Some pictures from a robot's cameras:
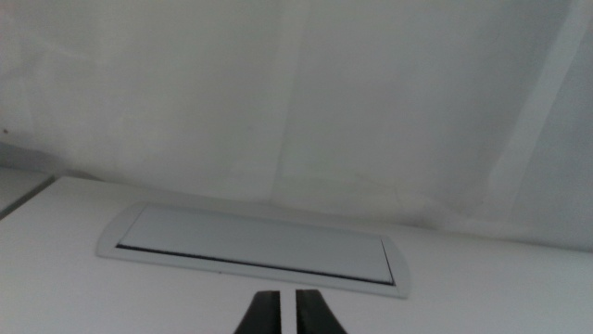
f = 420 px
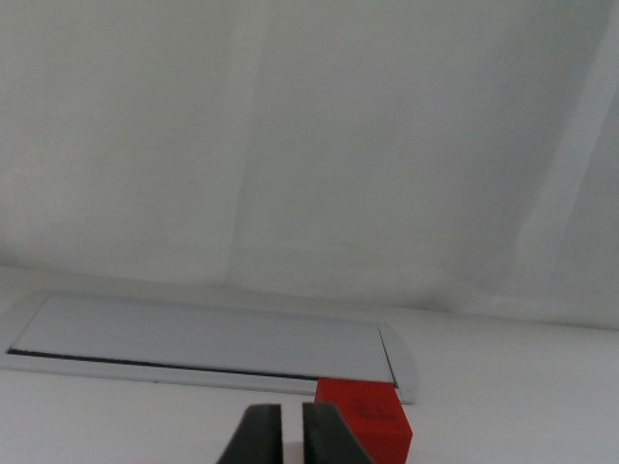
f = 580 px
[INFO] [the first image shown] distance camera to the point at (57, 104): 52.8 cm.
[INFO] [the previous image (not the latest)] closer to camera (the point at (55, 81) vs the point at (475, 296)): The point at (475, 296).
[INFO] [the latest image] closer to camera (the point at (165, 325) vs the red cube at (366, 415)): The red cube at (366, 415).
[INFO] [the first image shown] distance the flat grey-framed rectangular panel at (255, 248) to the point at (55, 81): 32.0 cm.
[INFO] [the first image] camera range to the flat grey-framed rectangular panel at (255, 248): 46.9 cm.
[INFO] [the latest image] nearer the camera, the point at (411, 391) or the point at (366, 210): The point at (411, 391).
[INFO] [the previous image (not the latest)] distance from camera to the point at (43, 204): 49.0 cm.
